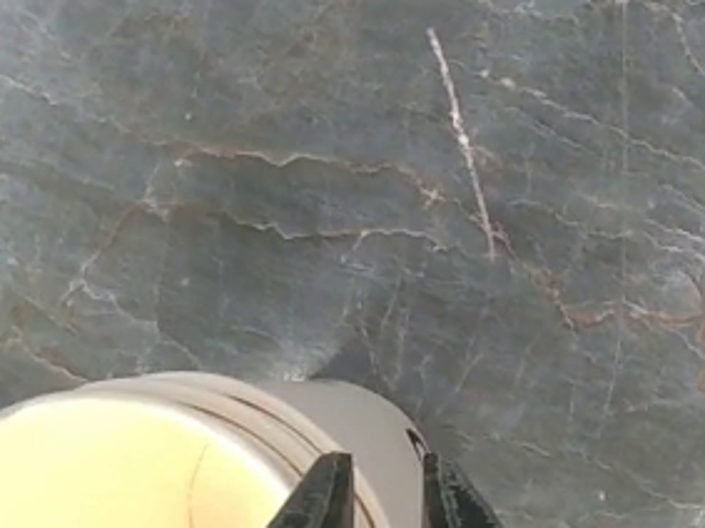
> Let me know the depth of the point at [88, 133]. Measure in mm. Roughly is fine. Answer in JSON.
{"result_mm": 319}
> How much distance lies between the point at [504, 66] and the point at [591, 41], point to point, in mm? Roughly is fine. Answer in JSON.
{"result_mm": 25}
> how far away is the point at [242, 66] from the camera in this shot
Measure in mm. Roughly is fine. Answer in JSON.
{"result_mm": 305}
